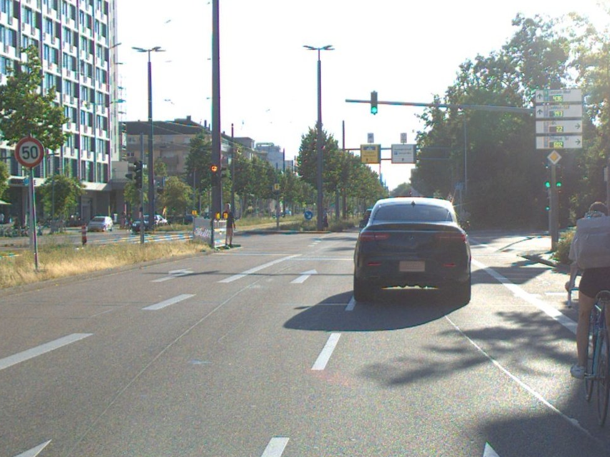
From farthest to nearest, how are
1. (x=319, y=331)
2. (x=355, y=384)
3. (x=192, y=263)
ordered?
(x=192, y=263) > (x=319, y=331) > (x=355, y=384)

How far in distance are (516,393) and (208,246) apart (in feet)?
94.6

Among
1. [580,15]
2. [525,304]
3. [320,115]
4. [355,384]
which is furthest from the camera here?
[320,115]

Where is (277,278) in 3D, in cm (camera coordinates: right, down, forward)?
(-60, 108, 2304)

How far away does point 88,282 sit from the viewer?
22102 mm

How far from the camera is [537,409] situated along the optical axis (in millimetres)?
7661

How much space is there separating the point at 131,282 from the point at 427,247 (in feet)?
27.3

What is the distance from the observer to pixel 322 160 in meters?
76.2

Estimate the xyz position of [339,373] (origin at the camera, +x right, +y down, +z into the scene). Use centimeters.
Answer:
(33, 132, 964)

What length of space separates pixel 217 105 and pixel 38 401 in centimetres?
3309

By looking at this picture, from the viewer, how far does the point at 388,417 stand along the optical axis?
7.55 metres

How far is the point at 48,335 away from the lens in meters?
12.7

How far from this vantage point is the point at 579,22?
27000 mm

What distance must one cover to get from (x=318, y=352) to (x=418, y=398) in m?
2.90

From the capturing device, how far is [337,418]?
24.6ft

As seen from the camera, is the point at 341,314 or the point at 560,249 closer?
the point at 341,314

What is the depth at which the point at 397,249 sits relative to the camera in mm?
16212

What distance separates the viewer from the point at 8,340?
12.2m

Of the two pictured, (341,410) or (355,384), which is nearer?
(341,410)

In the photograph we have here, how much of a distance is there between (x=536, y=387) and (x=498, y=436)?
6.73ft

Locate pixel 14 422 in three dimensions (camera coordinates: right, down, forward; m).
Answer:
(-2.08, 1.34, 7.62)

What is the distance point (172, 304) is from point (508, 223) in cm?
5887

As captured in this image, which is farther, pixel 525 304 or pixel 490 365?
pixel 525 304
